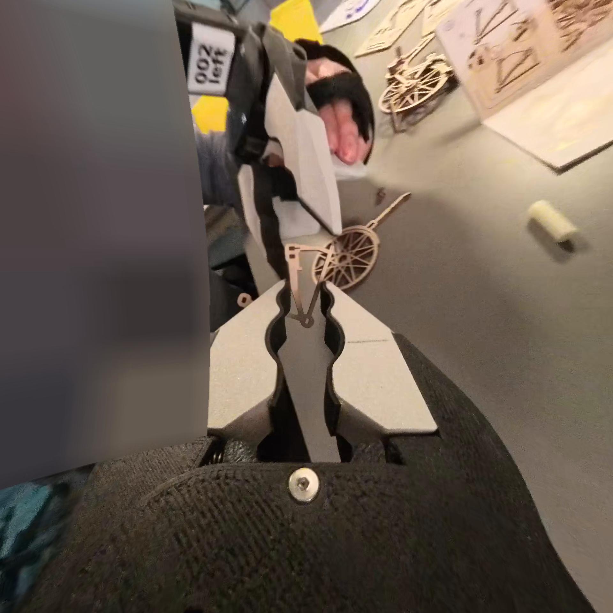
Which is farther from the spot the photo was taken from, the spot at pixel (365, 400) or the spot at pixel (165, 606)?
spot at pixel (365, 400)

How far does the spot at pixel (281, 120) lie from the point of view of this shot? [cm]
14.3

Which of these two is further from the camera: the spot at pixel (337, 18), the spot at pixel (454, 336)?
spot at pixel (337, 18)

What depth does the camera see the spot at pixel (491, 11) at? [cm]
19.7

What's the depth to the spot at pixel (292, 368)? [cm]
21.6

